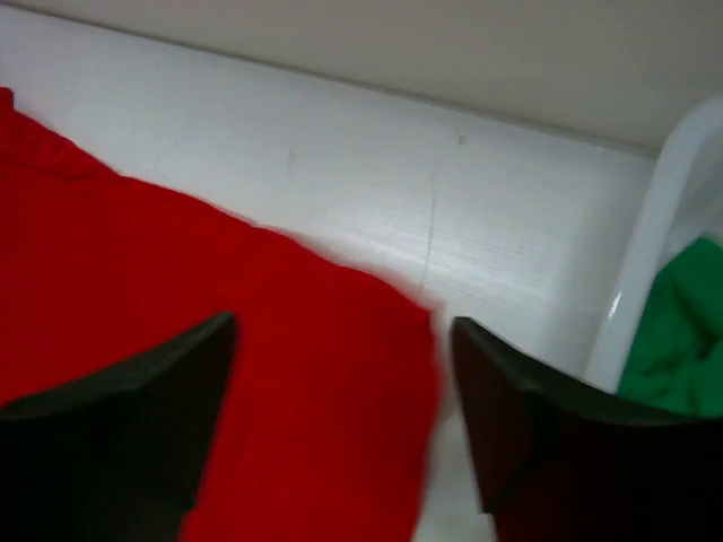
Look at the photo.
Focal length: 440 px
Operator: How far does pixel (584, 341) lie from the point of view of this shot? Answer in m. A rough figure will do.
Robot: Approx. 0.29 m
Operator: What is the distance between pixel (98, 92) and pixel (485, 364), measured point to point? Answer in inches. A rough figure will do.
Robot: Approx. 18 in
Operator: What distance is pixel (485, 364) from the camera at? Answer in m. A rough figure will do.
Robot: Approx. 0.11 m
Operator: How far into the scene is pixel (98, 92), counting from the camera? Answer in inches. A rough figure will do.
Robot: Approx. 16 in
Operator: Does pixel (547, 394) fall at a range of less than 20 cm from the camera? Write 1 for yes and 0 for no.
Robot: 1
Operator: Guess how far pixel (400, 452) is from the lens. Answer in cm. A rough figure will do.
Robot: Approx. 31 cm
